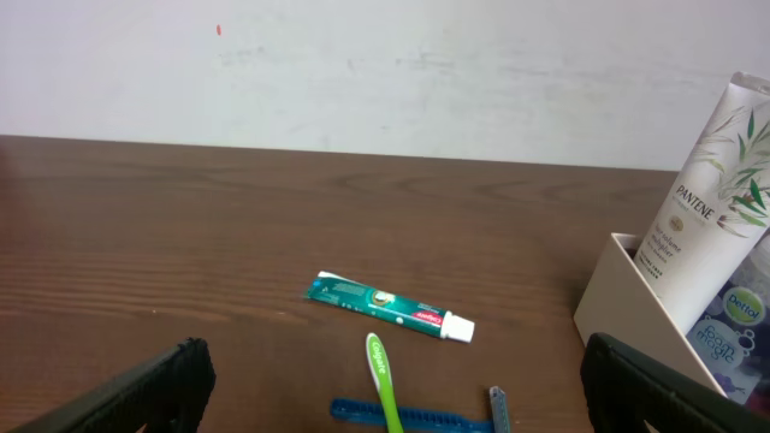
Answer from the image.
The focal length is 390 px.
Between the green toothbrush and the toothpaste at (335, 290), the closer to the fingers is the green toothbrush.
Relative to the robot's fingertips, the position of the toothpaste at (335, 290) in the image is higher.
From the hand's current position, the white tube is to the right.
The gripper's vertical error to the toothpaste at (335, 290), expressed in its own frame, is 0.131 metres down.
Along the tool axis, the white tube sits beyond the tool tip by 0.127 metres.
